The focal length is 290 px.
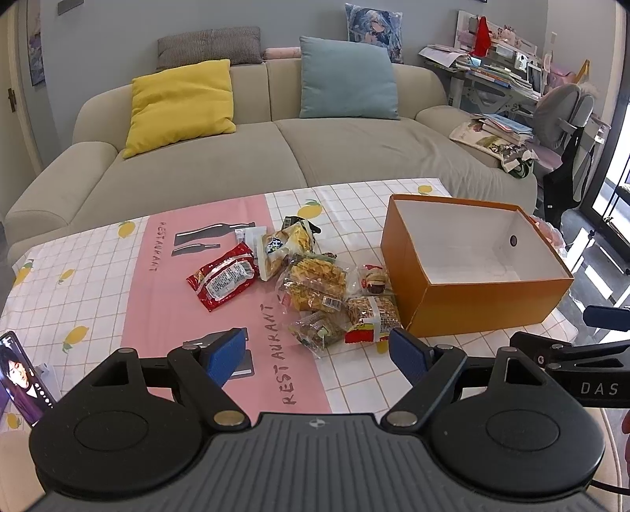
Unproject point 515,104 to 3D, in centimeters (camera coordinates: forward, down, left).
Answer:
(106.1, -80.0, -99.5)

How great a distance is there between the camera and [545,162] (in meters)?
1.049

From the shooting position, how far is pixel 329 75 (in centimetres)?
107.5

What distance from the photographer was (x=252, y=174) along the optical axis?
2.506ft

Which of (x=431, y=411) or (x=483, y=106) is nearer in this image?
(x=431, y=411)

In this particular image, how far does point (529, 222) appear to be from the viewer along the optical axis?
464 mm

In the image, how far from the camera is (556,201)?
3.460 feet

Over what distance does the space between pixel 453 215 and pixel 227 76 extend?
107.2 centimetres

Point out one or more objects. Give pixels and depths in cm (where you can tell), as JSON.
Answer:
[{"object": "red-and-yellow cracker pack", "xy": [372, 317], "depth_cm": 37.9}, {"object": "red packet", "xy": [225, 277], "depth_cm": 44.9}, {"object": "phone", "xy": [22, 378]}, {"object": "worktop", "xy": [79, 284], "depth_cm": 45.3}, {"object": "orange cardboard box", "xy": [488, 307], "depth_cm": 36.8}]

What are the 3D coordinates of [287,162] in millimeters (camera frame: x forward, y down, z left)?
(840, -302, 89)

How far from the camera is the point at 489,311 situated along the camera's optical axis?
14.70 inches

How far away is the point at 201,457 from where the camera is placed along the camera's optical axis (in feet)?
0.152

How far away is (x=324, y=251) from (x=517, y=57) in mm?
1893

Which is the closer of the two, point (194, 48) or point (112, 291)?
point (112, 291)

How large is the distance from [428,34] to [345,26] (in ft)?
1.717

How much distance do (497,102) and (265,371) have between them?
1.687 meters

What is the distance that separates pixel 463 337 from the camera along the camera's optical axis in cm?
40.4
